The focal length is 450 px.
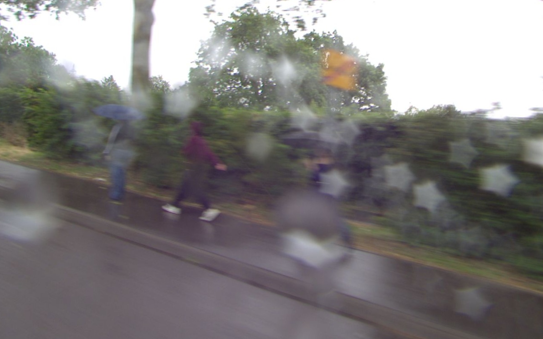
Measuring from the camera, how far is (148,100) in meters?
10.9

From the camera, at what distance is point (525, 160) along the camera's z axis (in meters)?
5.75

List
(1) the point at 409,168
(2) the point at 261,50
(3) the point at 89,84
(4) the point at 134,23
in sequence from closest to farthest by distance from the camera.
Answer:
(1) the point at 409,168 → (4) the point at 134,23 → (3) the point at 89,84 → (2) the point at 261,50

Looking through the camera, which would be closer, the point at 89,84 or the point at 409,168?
the point at 409,168

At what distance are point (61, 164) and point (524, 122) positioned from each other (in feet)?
36.7

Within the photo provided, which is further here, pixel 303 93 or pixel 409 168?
pixel 303 93

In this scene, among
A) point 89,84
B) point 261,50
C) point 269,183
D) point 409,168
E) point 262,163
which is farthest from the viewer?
point 261,50

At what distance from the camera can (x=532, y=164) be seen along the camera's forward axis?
5.95 meters

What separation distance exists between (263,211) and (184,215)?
1.43 metres

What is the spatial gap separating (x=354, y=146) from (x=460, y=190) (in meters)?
6.63

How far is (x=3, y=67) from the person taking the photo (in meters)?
25.7

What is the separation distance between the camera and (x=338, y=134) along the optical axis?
42.9 ft

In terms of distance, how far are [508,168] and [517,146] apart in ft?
1.14

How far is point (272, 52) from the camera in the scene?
1769 inches

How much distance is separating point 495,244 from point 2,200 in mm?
8134

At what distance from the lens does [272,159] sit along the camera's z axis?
8.80 m

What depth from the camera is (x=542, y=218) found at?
5.95 metres

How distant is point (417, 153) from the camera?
6983mm

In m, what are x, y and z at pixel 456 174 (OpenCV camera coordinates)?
(2.77, 0.08, 6.50)

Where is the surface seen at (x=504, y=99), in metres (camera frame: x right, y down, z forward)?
(3.55, -1.02, 6.55)

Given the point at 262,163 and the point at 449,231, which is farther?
the point at 262,163

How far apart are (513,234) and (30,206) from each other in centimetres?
788

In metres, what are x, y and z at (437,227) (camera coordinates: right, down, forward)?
(2.56, 0.86, 6.75)
